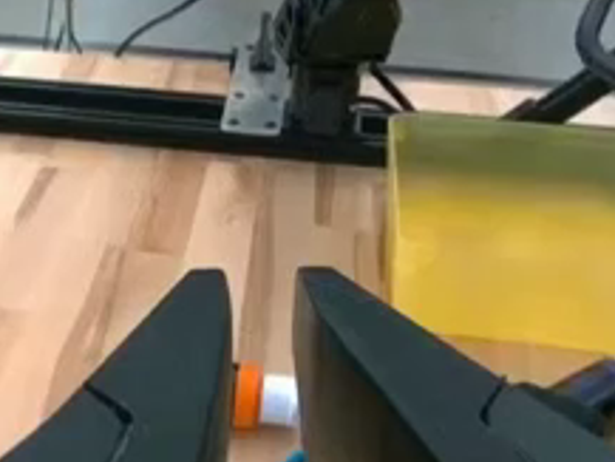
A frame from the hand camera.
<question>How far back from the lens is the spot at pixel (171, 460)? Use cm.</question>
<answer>Depth: 6.4 centimetres.</answer>
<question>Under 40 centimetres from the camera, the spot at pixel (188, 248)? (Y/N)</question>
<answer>N.</answer>
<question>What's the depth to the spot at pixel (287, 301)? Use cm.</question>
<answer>Somewhere near 61.0 centimetres.</answer>
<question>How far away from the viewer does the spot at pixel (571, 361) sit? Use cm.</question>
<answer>Roughly 59.1 centimetres.</answer>
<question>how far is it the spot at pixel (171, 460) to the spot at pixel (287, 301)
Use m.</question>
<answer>approx 0.547 metres</answer>
